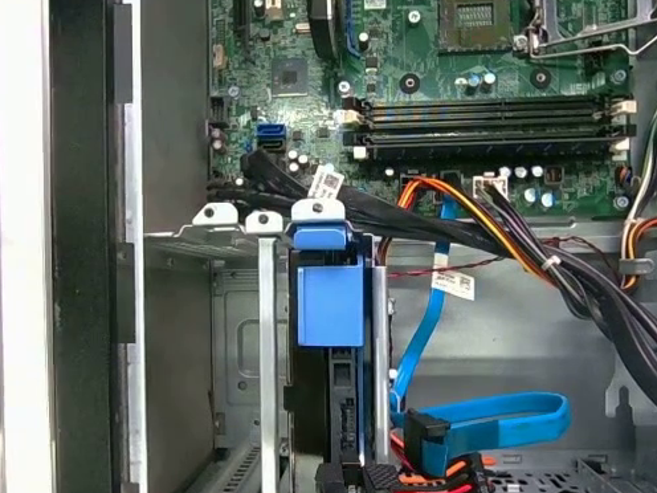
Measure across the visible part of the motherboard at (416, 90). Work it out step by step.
Physical size ~ 24.5 cm
Endpoints: (211, 90), (631, 90)
Size in pixels = 631 - 211 = 420 px
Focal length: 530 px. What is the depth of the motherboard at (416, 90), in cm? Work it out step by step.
Depth = focal length * physical size / size in pixels = 530 * 24.5 / 420 = 30.9 cm
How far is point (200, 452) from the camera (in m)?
0.290
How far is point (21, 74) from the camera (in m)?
0.351
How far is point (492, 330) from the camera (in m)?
0.325
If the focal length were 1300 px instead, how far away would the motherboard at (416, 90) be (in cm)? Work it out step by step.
Depth = focal length * physical size / size in pixels = 1300 * 24.5 / 420 = 75.8 cm
